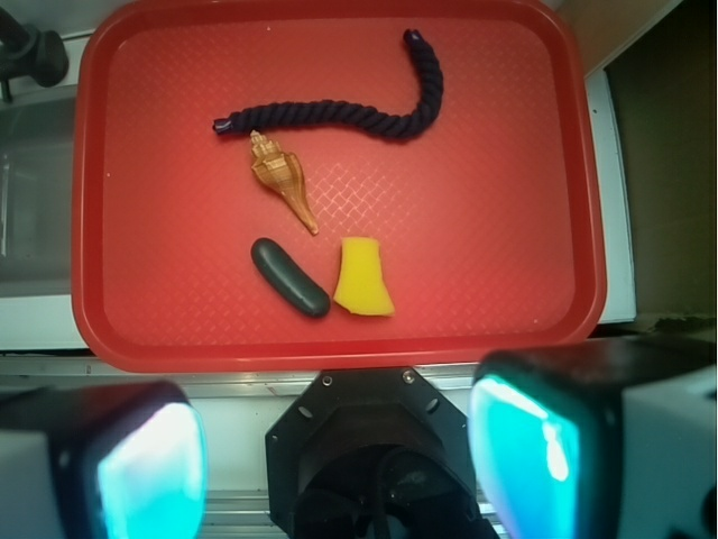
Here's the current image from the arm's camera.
Question: Can the camera see the tan spiral shell right now?
Answer: Yes.

Question: Find a yellow sponge. Give the pixel, then the depth in mm. It may not be in the frame, in which case answer "null".
Answer: <364, 276>, 273mm

Question: Distance of the red tray at pixel <516, 259> from the lens? Reply in plain English. It may not be in the frame, in which case answer "null".
Answer: Maybe 288mm.

Question: Tell me how far into the scene point <347, 119> sits, measured from the camera. Reply in plain English.
Answer: The camera is 284mm from point <347, 119>.

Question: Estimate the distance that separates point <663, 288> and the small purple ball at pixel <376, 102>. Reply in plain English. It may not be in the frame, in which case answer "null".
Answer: null

